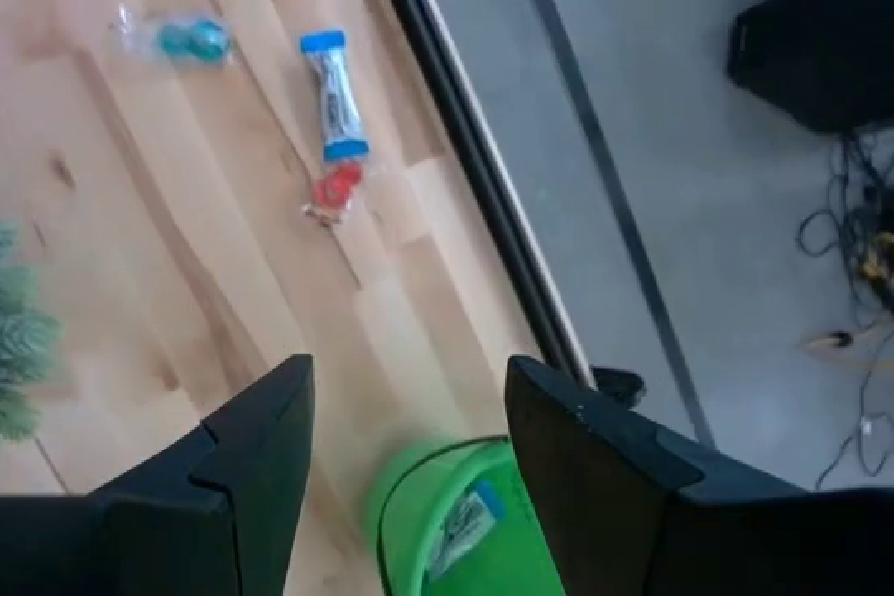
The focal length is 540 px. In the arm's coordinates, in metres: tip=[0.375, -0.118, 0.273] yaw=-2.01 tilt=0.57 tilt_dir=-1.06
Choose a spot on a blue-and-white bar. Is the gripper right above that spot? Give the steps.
Blue-and-white bar: at (330, 96)
Spot straight below the gripper: (248, 357)
Error right in the picture ~ 0.050 m
Error up in the picture ~ 0.185 m
Picture right, in the arm's axes = (cos(yaw), sin(yaw)) = (cos(-2.01), sin(-2.01)) = (-0.425, -0.905)
Picture up, in the arm's axes = (-sin(yaw), cos(yaw)) = (0.905, -0.425)
Move = error right * picture right + error up * picture up = 0.050 * (-0.425, -0.905) + 0.185 * (0.905, -0.425) = (0.146, -0.124) m
Goal = tip + move = (0.375, -0.118) + (0.146, -0.124) = (0.521, -0.242) m
Length of the move = sqrt(0.146**2 + (-0.124)**2) = 0.192 m
Lined up (within 0.02 m)? 0.192 >= 0.02, so no
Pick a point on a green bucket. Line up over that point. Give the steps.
Green bucket: at (418, 495)
Spot straight below the gripper: (248, 357)
Error right in the picture ~ 0.080 m
Error up in the picture ~ -0.074 m
Picture right, in the arm's axes = (cos(yaw), sin(yaw)) = (cos(-2.01), sin(-2.01)) = (-0.425, -0.905)
Picture up, in the arm's axes = (-sin(yaw), cos(yaw)) = (0.905, -0.425)
Move = error right * picture right + error up * picture up = 0.080 * (-0.425, -0.905) + (-0.074) * (0.905, -0.425) = (-0.101, -0.041) m
Goal = tip + move = (0.375, -0.118) + (-0.101, -0.041) = (0.274, -0.159) m
Length of the move = sqrt((-0.101)**2 + (-0.041)**2) = 0.109 m
Already lined up (within 0.02 m)? 0.109 >= 0.02, so no
